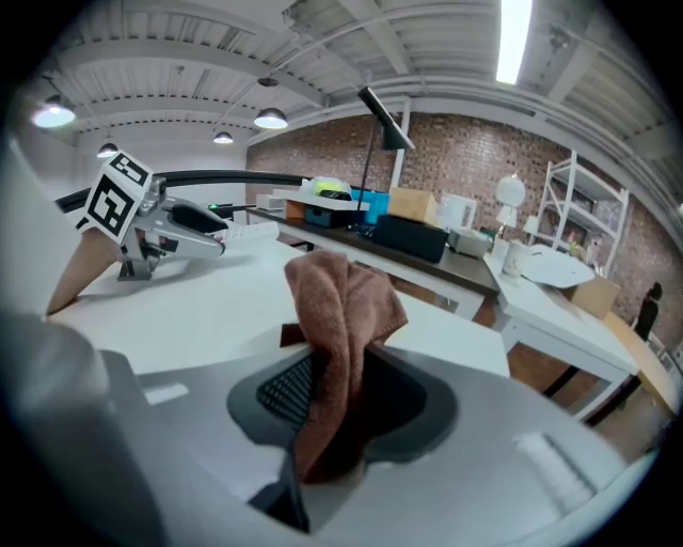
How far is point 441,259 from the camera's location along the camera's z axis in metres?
0.42

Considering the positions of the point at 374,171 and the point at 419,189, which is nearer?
the point at 419,189

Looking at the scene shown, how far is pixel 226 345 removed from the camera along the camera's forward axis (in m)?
0.11

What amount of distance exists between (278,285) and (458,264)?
1.490ft

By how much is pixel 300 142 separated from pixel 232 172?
3.40 meters

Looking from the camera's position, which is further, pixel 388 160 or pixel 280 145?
pixel 280 145

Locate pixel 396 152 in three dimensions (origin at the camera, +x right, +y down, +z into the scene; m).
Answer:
(0.839, -1.800, 2.149)

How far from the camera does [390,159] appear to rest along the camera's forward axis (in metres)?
2.25

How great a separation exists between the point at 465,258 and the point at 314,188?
63.4 centimetres

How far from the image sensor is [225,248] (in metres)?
0.20

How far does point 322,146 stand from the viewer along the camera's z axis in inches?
112.94

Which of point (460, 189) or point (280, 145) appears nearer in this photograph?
point (460, 189)

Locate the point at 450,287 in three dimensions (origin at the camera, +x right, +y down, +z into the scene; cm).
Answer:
(27.3, 5.3, 36.2)

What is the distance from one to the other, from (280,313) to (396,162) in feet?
8.71

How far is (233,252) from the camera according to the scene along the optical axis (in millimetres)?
271

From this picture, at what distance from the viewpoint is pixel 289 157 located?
11.437 ft

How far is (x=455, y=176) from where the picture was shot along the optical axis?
177.7cm
